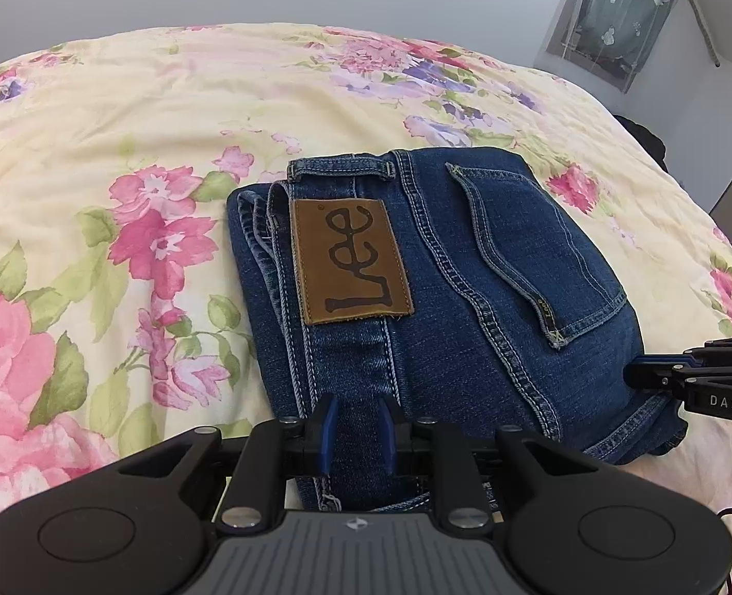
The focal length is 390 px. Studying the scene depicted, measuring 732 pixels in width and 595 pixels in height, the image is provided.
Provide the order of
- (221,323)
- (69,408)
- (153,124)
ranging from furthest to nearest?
(153,124) > (221,323) > (69,408)

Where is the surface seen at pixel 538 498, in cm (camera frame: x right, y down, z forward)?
(3.3, 3.8, 6.0)

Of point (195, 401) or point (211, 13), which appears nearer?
point (195, 401)

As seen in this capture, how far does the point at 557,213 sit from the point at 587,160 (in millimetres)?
253

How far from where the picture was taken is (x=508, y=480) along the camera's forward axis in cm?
7.7

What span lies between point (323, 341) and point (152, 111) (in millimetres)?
294

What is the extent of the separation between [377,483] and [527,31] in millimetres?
2234

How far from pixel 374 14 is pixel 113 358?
1823 millimetres

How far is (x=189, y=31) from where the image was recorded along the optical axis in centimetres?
50.4

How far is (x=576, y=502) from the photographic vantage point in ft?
0.186

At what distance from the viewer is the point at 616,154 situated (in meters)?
0.528

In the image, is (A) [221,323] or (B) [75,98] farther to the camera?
(B) [75,98]

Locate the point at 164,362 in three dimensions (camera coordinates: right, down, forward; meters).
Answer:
(-0.094, 0.030, 0.160)

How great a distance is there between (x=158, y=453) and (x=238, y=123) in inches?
11.91

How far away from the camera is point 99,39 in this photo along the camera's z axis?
466mm

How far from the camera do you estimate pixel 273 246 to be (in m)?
0.200

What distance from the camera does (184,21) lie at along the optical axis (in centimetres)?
122.8

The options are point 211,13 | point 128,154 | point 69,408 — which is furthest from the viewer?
point 211,13

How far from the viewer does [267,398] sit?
0.543 ft

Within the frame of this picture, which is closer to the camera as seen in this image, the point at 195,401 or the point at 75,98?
the point at 195,401

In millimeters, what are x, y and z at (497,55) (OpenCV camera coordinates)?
(700, -1291, 1657)

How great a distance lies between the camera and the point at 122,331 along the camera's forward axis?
0.520 feet

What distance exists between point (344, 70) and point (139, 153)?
0.306 meters
